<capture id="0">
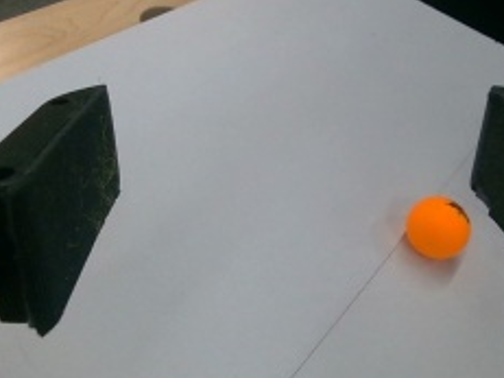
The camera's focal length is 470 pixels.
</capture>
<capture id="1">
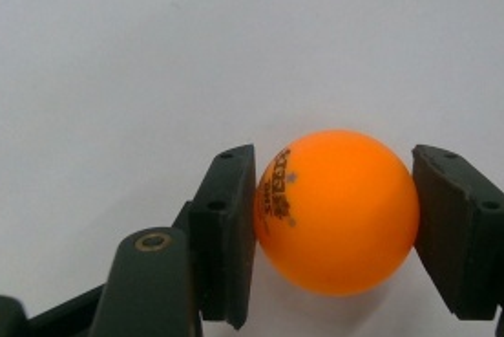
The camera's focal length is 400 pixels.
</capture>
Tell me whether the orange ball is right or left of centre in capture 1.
right

